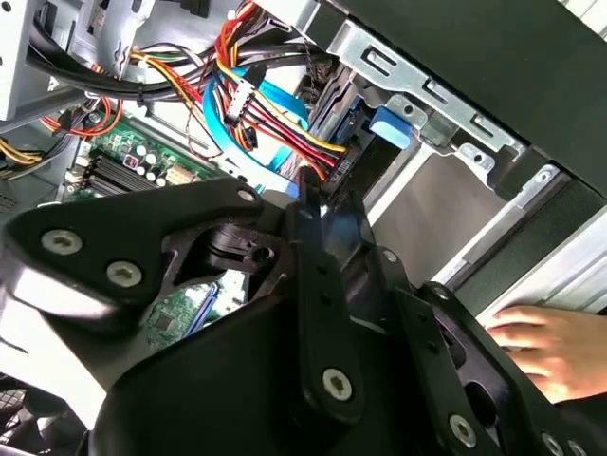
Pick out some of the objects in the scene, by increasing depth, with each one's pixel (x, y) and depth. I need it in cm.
1. metal drive bracket: [356, 47]; 12.6 cm
2. black cable connector: [255, 75]; 13.7 cm
3. black cable: [44, 53]; 19.2 cm
4. metal drive bracket: [111, 47]; 23.2 cm
5. black cable: [127, 91]; 24.3 cm
6. black cable connector: [65, 120]; 26.1 cm
7. black cable connector: [253, 139]; 27.5 cm
8. green motherboard: [123, 160]; 31.3 cm
9. blue flat cable: [197, 322]; 39.6 cm

